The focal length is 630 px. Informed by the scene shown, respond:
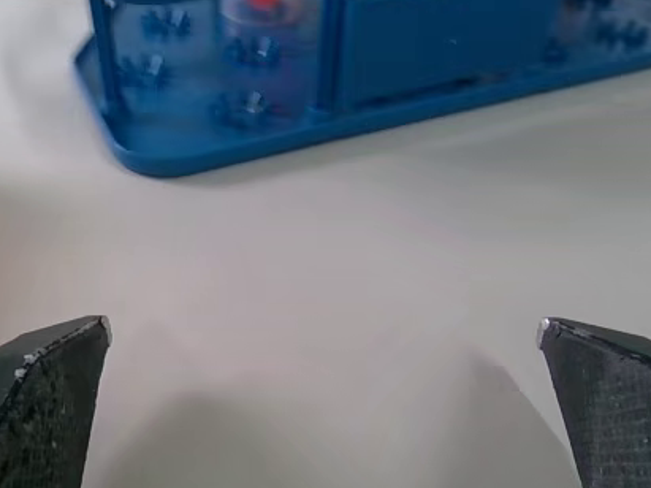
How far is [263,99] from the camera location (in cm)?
17.5

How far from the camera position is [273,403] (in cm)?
10.8

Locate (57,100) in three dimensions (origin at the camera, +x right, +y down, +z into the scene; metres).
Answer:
(-0.079, -0.042, 0.180)

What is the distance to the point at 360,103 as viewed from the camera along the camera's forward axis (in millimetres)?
174

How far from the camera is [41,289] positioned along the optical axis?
12.2 cm

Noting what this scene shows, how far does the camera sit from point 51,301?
0.120 meters

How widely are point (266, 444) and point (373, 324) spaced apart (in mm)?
34

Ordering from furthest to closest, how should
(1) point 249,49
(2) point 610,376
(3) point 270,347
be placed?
1. (1) point 249,49
2. (3) point 270,347
3. (2) point 610,376

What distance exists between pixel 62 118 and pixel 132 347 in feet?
0.296

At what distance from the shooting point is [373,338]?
0.122 m

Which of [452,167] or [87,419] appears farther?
[452,167]

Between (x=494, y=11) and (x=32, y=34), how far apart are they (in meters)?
0.150

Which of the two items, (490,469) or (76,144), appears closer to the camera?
(490,469)

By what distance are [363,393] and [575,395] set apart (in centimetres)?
3.5

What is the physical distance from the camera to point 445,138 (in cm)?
18.2

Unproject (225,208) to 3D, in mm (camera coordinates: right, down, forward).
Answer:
(-24, -8, 149)

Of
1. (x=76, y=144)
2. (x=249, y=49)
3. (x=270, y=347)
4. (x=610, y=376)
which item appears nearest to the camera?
(x=610, y=376)

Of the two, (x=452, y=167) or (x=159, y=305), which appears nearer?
(x=159, y=305)

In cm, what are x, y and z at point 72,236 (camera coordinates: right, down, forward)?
(-5.7, -0.2, 13.6)

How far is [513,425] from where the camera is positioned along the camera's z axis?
0.358 ft

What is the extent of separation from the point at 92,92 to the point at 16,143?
0.026m

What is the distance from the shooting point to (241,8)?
0.211m

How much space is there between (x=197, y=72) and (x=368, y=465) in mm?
130
